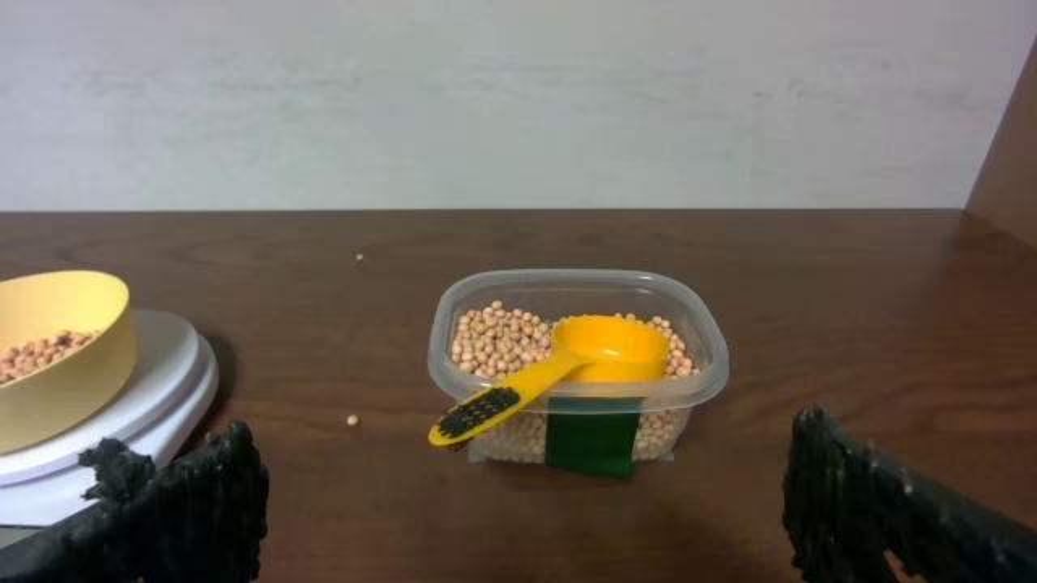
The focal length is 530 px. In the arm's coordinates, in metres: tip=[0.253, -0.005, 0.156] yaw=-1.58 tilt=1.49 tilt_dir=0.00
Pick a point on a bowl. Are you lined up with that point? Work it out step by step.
Bowl: pixel (62, 300)
Going straight down, the gripper lands: below the image
Offset right in the image ≈ -0.281 m
Offset up in the image ≈ 0.208 m
Image right, in the arm's axes = (cos(yaw), sin(yaw)) = (cos(-1.58), sin(-1.58)) = (-0.009, -1.000)
Image up, in the arm's axes = (-sin(yaw), cos(yaw)) = (1.000, -0.009)
Move = offset right × image right + offset up × image up = -0.281 × (-0.009, -1.000) + 0.208 × (1.000, -0.009) = (0.211, 0.279) m
Goal = tip + move = (0.253, -0.005) + (0.211, 0.279) = (0.464, 0.274) m
Distance to move = √(0.211² + 0.279²) = 0.350 m
Lined up (within 0.02 m)? 0.350 ≥ 0.02, so no
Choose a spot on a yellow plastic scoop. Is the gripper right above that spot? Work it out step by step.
Yellow plastic scoop: pixel (618, 347)
Going straight down, the gripper lands: below the image
Offset right in the image ≈ 0.056 m
Offset up in the image ≈ 0.179 m
Image right, in the arm's axes = (cos(yaw), sin(yaw)) = (cos(-1.58), sin(-1.58)) = (-0.009, -1.000)
Image up, in the arm's axes = (-sin(yaw), cos(yaw)) = (1.000, -0.009)
Move = offset right × image right + offset up × image up = 0.056 × (-0.009, -1.000) + 0.179 × (1.000, -0.009) = (0.178, -0.058) m
Goal = tip + move = (0.253, -0.005) + (0.178, -0.058) = (0.431, -0.063) m
Distance to move = √(0.178² + (-0.058)²) = 0.187 m
Lined up (within 0.02 m)? 0.187 ≥ 0.02, so no
